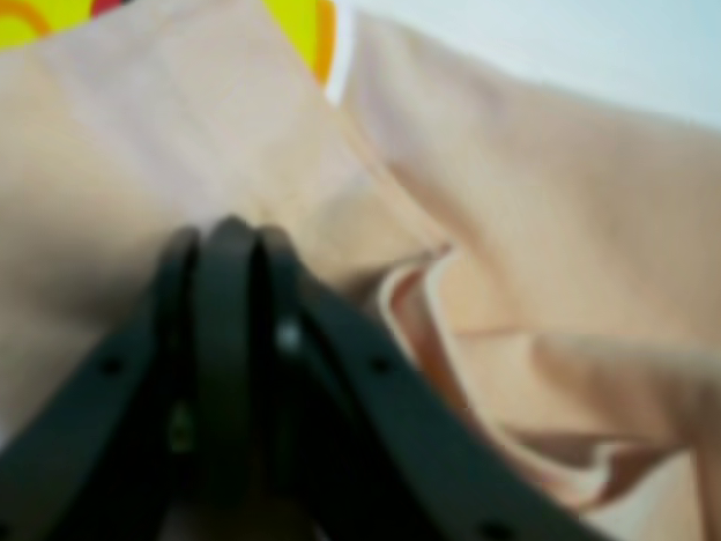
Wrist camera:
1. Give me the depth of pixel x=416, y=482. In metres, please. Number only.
0.066
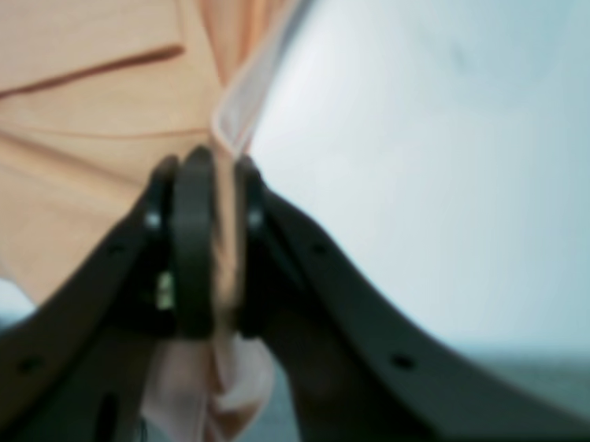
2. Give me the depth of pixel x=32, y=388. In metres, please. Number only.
0.049
